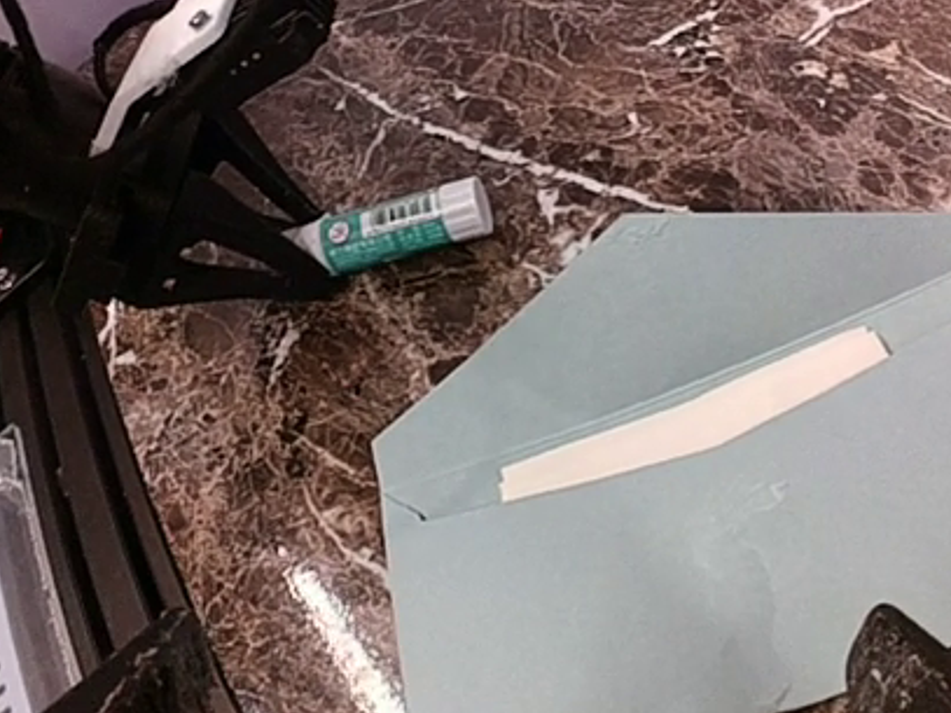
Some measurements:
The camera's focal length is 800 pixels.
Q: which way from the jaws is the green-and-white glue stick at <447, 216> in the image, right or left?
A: left
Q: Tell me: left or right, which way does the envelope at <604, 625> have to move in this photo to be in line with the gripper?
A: left
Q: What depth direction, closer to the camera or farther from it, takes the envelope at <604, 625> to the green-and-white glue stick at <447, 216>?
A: farther
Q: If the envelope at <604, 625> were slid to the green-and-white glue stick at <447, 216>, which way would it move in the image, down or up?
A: up
